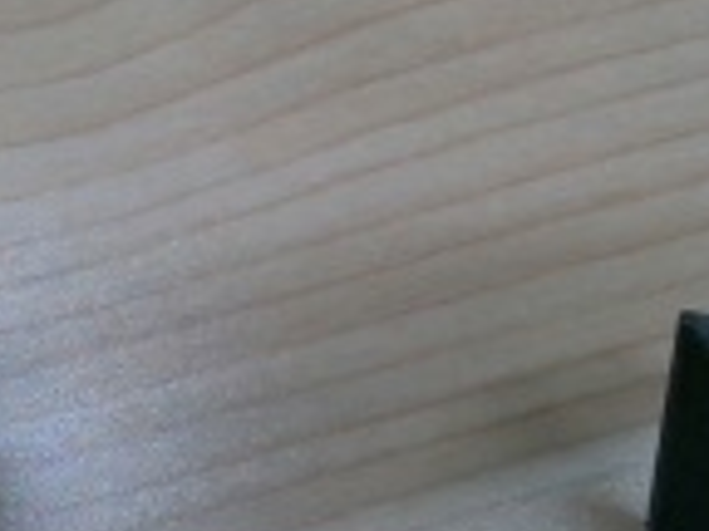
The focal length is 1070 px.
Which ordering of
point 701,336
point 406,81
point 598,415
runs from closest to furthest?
1. point 701,336
2. point 598,415
3. point 406,81

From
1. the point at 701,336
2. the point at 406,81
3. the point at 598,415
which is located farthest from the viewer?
the point at 406,81

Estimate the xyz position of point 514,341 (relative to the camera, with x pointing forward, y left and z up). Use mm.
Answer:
(120, -17, -8)

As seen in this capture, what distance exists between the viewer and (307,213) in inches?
4.94

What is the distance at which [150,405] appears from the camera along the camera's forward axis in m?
0.11

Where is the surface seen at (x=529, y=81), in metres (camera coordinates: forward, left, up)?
(0.140, -0.021, 0.023)

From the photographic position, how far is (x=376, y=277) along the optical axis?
122 millimetres

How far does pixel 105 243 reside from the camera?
12.0cm

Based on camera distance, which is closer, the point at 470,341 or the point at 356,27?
the point at 470,341

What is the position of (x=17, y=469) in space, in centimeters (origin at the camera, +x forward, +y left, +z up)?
(10.4, 3.4, -2.1)

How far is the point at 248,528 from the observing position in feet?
0.34

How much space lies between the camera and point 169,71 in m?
0.13

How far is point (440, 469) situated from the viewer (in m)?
0.11

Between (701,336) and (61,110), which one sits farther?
(61,110)

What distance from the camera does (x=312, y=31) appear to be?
0.14 metres

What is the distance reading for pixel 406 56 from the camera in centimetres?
14.0

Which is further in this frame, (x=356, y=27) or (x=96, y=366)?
(x=356, y=27)

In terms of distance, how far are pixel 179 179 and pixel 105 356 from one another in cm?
2.5

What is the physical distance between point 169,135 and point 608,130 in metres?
0.05

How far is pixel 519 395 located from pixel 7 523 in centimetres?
5.5

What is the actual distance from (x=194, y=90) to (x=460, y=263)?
3.9cm
